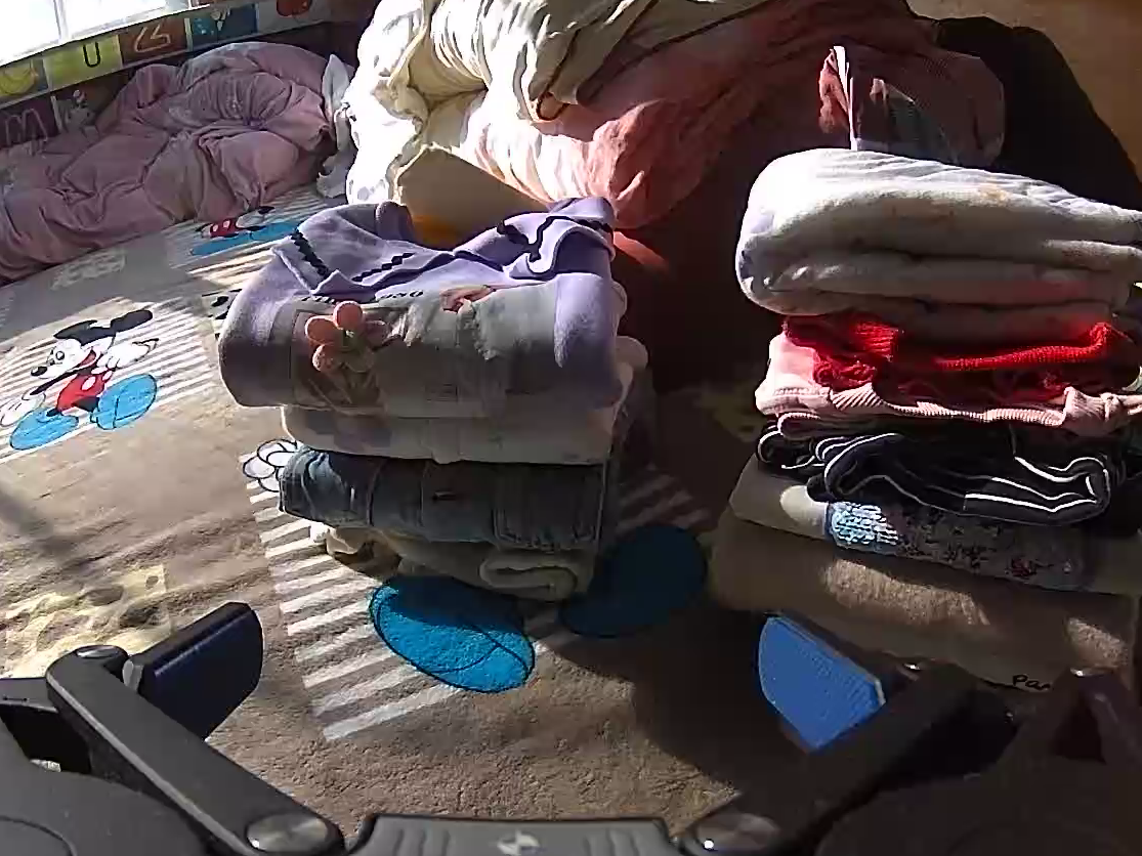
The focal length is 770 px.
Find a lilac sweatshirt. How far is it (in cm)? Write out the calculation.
Location: (507, 319)
Edge pixels: (229, 314), (623, 306)
Apparent size = √((623 − 229)² + (314 − 306)²) = 394 px
Actual size ≈ 21.4 cm
Depth = focal length × actual size ÷ apparent size = 770 × 21.4 ÷ 394 = 41.8 cm
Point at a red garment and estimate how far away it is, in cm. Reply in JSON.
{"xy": [854, 347], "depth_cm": 31.4}
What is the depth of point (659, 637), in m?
0.429
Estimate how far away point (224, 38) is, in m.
1.522
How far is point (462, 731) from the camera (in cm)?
38.8
